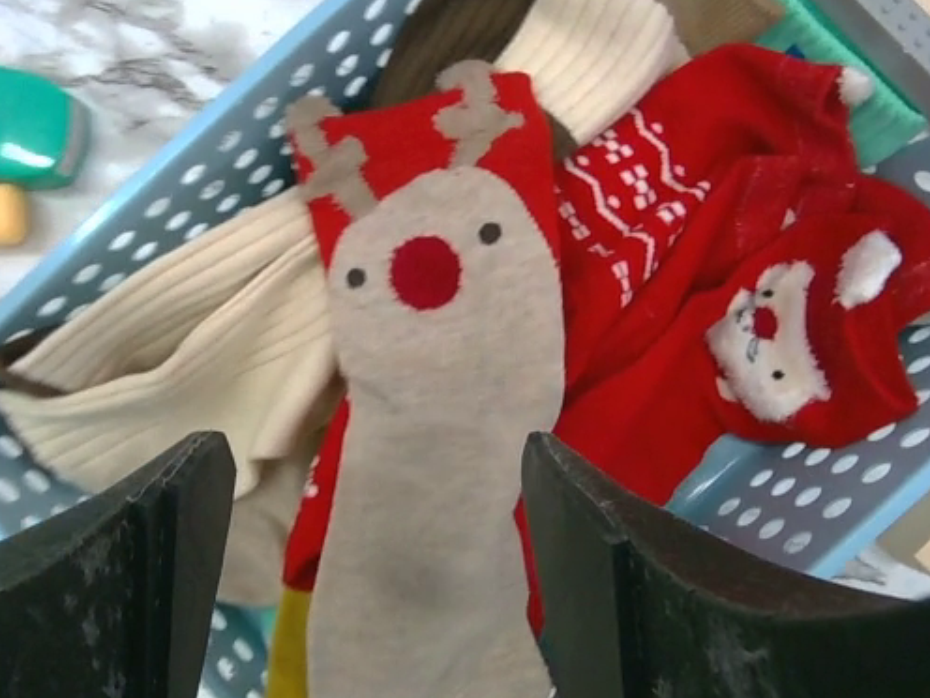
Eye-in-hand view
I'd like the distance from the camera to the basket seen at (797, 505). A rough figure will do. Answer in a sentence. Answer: The distance from the camera to the basket is 22 cm.
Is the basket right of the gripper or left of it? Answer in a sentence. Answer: Compared with the jaws, the basket is off to the right.
